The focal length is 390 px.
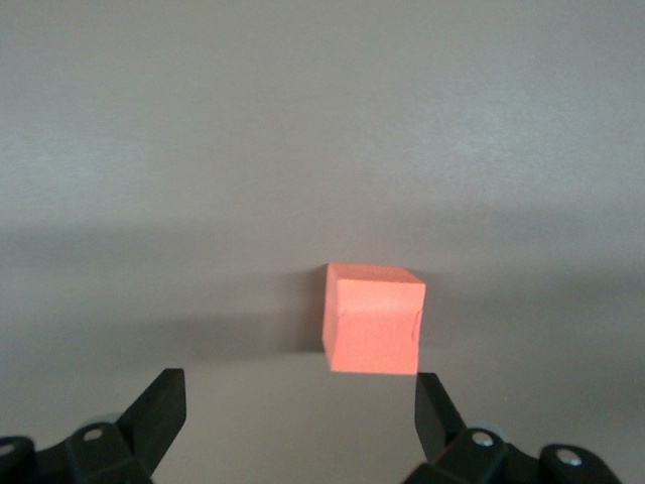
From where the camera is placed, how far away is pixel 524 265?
1.040 ft

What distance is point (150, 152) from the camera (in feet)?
0.930

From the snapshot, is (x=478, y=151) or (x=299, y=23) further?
(x=478, y=151)

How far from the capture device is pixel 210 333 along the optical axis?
30.5cm

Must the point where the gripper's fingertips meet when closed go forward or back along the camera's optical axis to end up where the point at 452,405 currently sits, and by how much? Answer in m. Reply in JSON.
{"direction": "back", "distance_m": 0.041}

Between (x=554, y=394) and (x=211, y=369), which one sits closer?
(x=211, y=369)

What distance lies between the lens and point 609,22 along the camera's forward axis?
0.972ft

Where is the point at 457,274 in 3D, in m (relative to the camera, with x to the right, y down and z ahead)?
(0.106, 0.023, 0.313)

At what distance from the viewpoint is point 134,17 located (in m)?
0.271

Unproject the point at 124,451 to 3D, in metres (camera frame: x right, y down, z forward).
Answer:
(-0.052, 0.053, 0.100)

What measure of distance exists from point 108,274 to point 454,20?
1.052ft

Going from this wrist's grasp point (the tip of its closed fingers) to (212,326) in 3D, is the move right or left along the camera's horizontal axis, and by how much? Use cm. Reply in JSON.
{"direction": "left", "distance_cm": 7.8}

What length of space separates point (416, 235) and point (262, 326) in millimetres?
141

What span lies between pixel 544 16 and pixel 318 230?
0.234 meters

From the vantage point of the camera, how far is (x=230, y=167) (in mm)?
289

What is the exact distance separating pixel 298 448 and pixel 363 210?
204mm

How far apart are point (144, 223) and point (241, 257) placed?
0.076 meters

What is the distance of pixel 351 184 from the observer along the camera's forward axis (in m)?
0.297

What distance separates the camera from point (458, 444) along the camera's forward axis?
0.336ft

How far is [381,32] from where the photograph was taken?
11.19 inches

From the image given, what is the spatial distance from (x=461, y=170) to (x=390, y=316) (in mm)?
132

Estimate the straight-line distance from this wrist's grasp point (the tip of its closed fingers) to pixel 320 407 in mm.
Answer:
172

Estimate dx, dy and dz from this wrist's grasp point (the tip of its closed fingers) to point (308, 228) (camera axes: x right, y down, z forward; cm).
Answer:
(-0.3, -7.6, 13.6)

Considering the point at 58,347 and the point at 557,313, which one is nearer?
the point at 58,347

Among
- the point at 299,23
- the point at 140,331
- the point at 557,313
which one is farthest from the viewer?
the point at 557,313

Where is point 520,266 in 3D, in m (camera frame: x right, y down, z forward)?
(0.159, 0.017, 0.317)

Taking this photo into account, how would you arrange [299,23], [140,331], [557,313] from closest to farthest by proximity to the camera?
1. [299,23]
2. [140,331]
3. [557,313]
